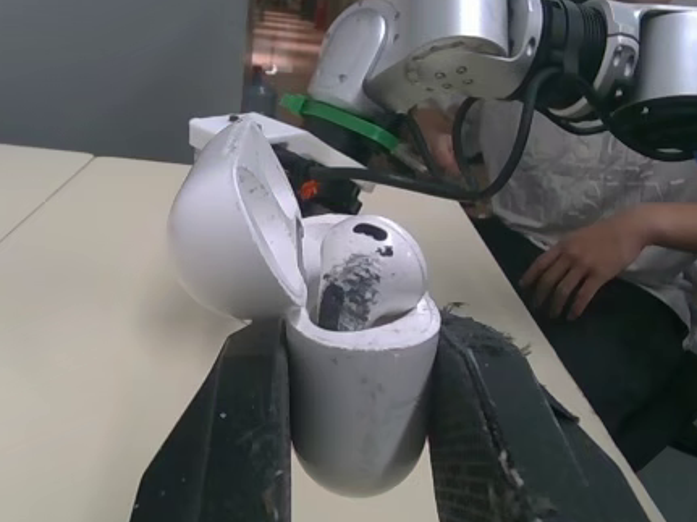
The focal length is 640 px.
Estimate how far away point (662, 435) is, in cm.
87.3
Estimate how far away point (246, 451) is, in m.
0.064
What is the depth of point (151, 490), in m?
0.065
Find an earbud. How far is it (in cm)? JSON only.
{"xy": [374, 264], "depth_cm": 8.2}
